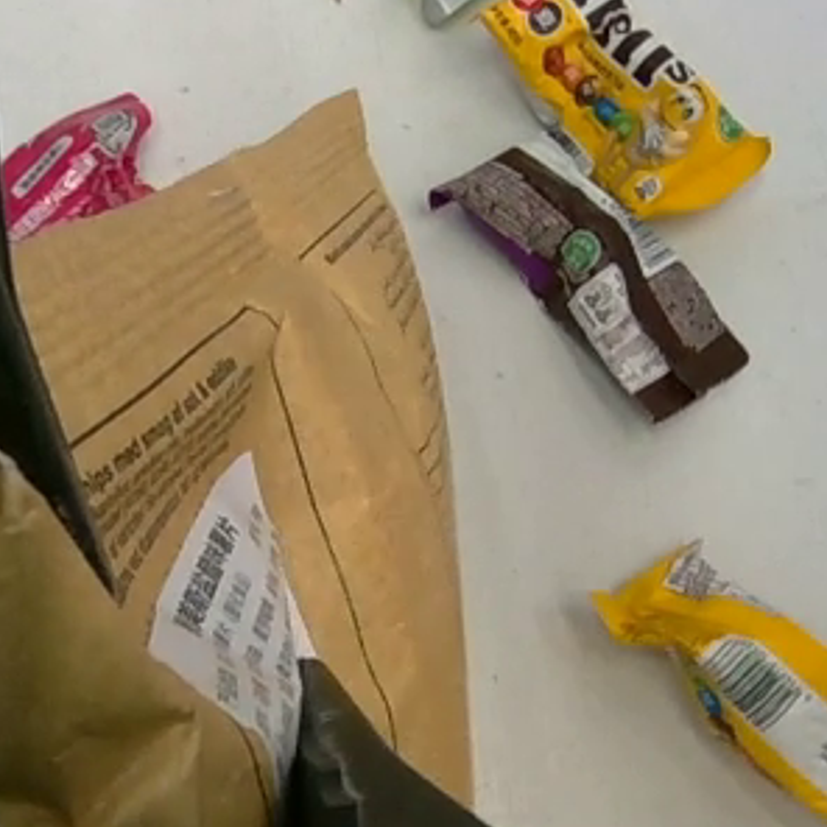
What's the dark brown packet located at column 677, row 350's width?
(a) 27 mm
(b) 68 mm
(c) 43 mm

c

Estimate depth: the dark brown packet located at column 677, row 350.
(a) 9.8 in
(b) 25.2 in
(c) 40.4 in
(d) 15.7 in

d

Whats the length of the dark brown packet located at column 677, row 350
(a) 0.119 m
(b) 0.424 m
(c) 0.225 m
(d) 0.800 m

a

